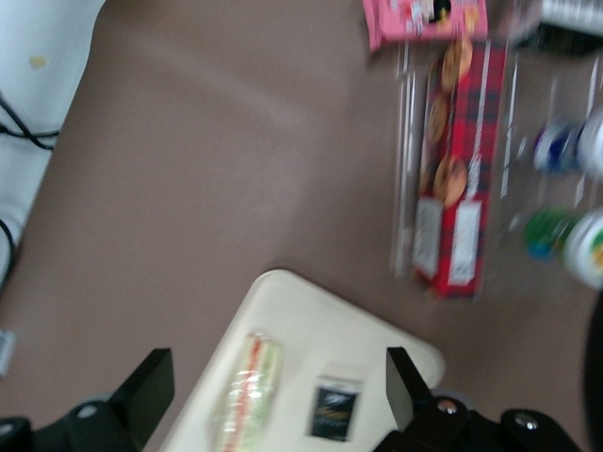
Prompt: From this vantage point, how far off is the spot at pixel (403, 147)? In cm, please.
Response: 42.9

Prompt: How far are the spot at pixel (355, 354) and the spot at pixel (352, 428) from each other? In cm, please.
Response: 10.6

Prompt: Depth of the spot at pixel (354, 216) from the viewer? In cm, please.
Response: 44.4

